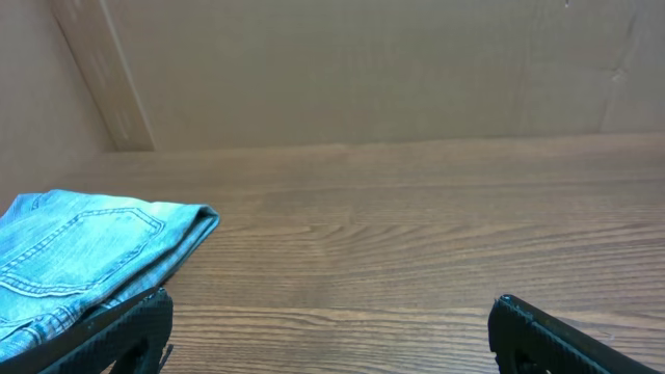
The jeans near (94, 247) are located 366 mm from the end effector's fingertips.
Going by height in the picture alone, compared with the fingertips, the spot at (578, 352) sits lower.
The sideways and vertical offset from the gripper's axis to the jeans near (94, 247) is 256 mm left and 142 mm down.
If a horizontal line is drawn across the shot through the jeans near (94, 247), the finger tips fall below it.
